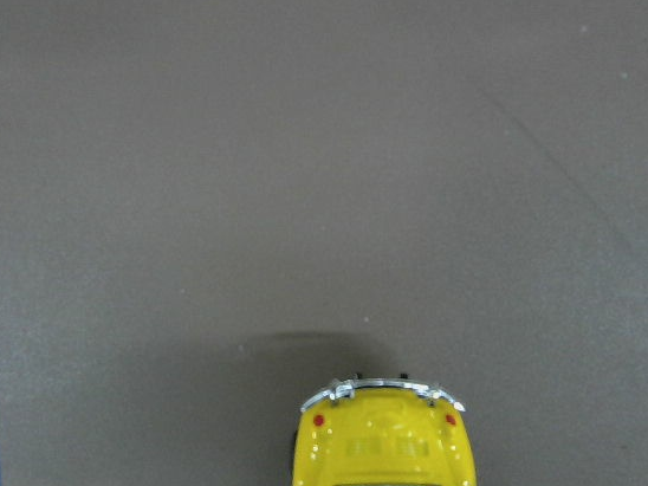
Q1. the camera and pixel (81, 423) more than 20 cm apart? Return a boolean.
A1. false

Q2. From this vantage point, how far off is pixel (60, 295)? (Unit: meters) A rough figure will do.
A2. roughly 0.16 m

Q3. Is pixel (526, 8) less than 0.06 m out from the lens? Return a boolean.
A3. false

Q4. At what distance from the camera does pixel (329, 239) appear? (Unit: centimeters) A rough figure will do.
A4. roughly 15 cm

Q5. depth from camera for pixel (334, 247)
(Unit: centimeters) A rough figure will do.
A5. roughly 15 cm

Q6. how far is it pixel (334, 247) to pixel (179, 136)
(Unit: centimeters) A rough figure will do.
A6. roughly 5 cm

